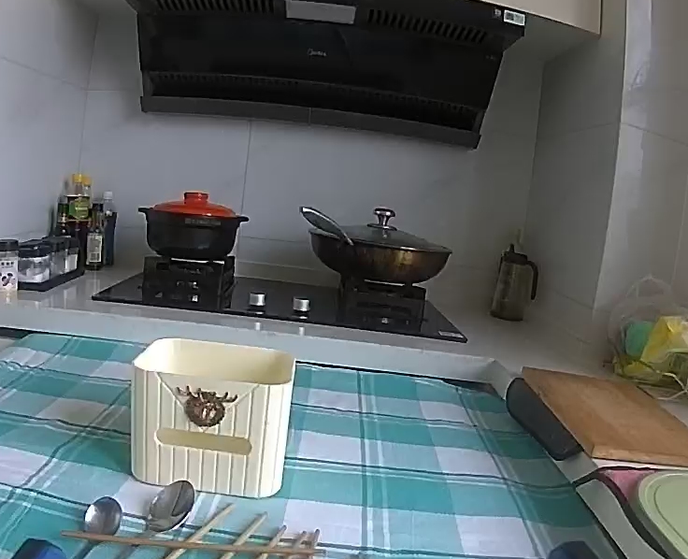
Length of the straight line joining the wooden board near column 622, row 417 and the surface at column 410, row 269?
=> I get 23.2 inches.
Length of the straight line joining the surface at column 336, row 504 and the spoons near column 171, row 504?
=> I get 6.9 inches.
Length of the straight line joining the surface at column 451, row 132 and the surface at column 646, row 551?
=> I get 47.1 inches.
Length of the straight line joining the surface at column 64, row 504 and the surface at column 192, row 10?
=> I get 45.7 inches.
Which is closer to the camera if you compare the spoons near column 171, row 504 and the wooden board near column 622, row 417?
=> That would be the spoons.
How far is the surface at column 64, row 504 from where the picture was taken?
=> It's about 18.7 inches away.
